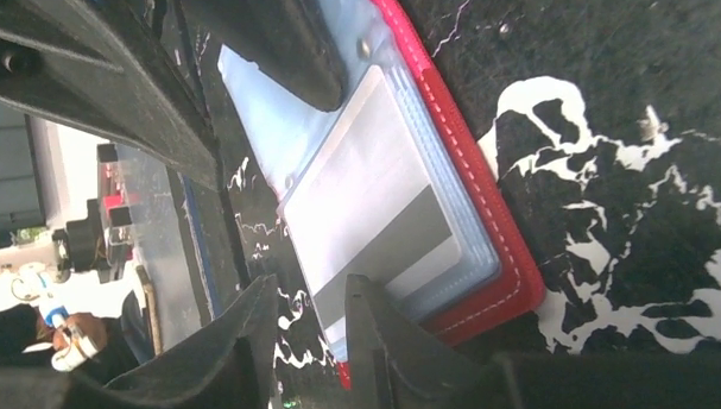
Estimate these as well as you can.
Which one is more distant from the lens: the spot at pixel x=162, y=86 or the spot at pixel x=575, y=64?
(a) the spot at pixel x=162, y=86
(b) the spot at pixel x=575, y=64
Answer:
a
Quick one: depth of the spot at pixel x=7, y=85?
(a) 29.9 centimeters
(b) 13.9 centimeters
(c) 6.4 centimeters
(d) 3.0 centimeters
Answer:
b
How far apart are the spot at pixel x=193, y=37 and the spot at pixel x=460, y=158 in real space, point to point?
(a) 23.3 centimeters
(b) 41.0 centimeters
Answer:
a
Tell me the distance from the viewpoint to the spot at pixel x=45, y=253.
(a) 99.2 centimeters
(b) 308.5 centimeters
(c) 174.9 centimeters
(d) 56.2 centimeters
Answer:
a
What is the true 3D distance from the spot at pixel x=532, y=216 to the spot at pixel x=575, y=64?
(a) 3.0 centimeters
(b) 4.9 centimeters
Answer:
a
Please determine how far apart the spot at pixel x=7, y=85 and the spot at pixel x=162, y=86 are.
(a) 27.4 centimeters
(b) 12.8 centimeters
(c) 58.9 centimeters
(d) 5.9 centimeters
Answer:
d
